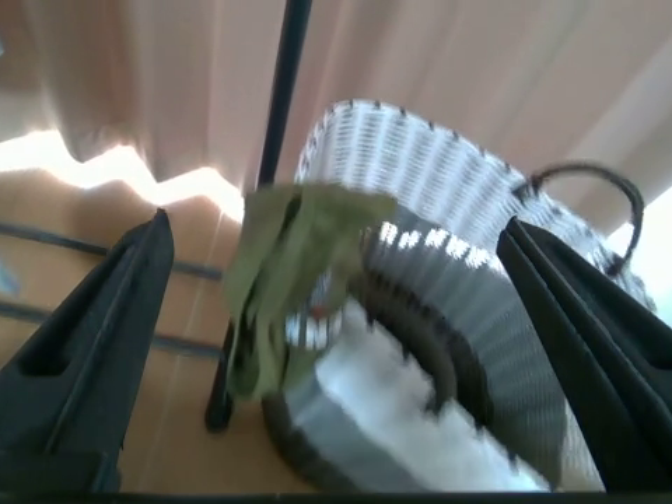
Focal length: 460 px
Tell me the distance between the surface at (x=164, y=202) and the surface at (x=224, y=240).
The distance is about 15.2 centimeters.

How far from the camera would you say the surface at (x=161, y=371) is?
Roughly 73.9 centimeters from the viewpoint.

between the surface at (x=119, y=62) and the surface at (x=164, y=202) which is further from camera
The surface at (x=164, y=202) is further away.

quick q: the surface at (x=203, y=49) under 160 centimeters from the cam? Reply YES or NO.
YES

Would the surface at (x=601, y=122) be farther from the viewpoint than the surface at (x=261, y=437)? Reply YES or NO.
YES

